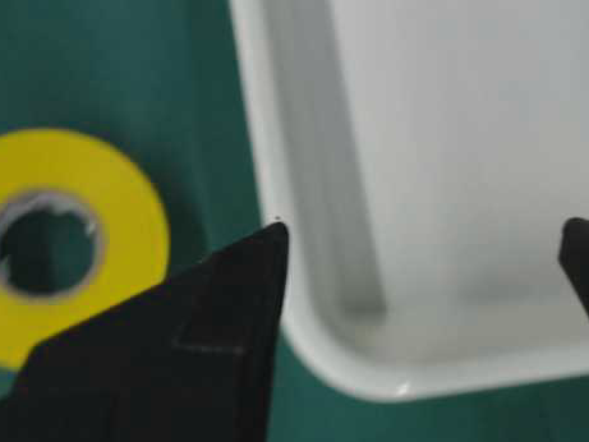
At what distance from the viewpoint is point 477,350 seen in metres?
0.245

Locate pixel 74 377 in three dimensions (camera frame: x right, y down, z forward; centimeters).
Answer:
(-2.4, 1.7, 9.0)

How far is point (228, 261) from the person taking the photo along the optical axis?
0.130 metres

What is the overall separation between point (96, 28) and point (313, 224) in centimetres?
10.4

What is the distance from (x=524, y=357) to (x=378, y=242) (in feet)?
0.210

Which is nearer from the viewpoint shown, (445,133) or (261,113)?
(261,113)

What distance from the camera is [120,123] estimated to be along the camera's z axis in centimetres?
28.0

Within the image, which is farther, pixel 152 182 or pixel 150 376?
pixel 152 182

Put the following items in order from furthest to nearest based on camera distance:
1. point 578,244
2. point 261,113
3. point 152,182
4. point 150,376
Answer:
point 152,182
point 261,113
point 578,244
point 150,376

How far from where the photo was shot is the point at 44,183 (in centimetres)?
25.3

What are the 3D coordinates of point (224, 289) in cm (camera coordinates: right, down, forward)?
(-1.0, 1.0, 11.7)

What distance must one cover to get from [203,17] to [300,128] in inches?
2.27

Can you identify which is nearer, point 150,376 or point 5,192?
point 150,376

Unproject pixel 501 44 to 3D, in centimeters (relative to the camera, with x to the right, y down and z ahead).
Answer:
(7.6, -6.5, 30.5)

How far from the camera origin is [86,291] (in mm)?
247

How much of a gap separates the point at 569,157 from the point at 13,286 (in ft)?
0.643

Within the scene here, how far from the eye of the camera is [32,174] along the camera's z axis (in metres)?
0.253

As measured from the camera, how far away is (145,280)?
0.250m

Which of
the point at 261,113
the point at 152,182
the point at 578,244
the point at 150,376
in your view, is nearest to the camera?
the point at 150,376

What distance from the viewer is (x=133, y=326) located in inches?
4.06

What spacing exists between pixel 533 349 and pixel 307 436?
76mm

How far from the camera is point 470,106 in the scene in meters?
0.298

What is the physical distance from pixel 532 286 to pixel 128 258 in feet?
0.449
